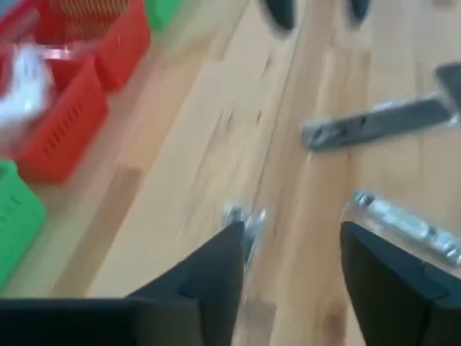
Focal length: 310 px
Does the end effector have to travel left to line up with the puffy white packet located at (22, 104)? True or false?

true

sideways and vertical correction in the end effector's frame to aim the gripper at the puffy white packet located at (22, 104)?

left 0.212 m; up 0.025 m

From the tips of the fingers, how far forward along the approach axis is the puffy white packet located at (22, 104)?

roughly 0.158 m

